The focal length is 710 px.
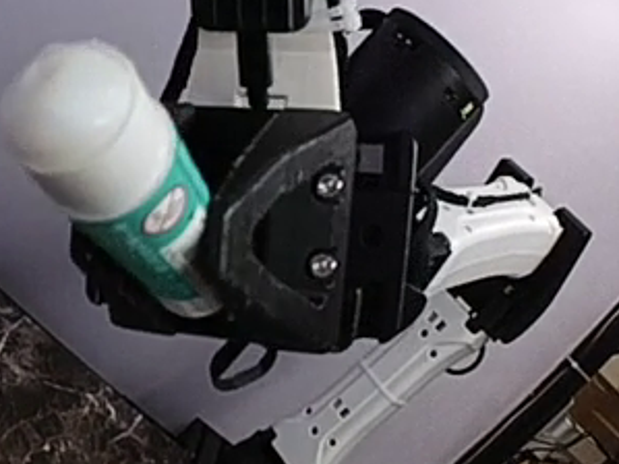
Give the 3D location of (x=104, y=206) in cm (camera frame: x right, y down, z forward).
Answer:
(-3.1, -0.4, 10.4)

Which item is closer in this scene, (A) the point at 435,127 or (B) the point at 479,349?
(A) the point at 435,127

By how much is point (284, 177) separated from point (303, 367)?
678 mm

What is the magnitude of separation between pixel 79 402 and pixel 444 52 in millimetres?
557

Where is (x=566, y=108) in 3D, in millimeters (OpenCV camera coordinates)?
(287, -130, 749)

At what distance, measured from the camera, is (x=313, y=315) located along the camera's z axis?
18.6 cm

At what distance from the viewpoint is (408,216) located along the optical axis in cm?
21.2

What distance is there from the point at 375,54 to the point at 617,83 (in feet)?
1.858

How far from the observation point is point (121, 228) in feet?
0.366

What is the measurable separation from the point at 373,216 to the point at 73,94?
0.133 meters

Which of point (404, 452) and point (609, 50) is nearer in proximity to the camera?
point (609, 50)

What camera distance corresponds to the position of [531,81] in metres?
0.743

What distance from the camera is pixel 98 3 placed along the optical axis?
73.2 centimetres

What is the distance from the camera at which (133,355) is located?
82.5cm

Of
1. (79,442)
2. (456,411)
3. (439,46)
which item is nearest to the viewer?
(439,46)

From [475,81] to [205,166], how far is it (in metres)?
0.152

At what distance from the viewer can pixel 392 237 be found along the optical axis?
0.212 meters

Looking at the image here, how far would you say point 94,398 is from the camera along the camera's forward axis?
71.4cm

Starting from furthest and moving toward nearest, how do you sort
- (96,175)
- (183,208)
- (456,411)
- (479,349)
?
(456,411), (479,349), (183,208), (96,175)

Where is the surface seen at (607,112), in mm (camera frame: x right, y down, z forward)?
(339, -126, 748)

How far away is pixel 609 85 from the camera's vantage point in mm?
742

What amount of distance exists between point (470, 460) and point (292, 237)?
0.741 meters

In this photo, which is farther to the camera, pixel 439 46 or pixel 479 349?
pixel 479 349
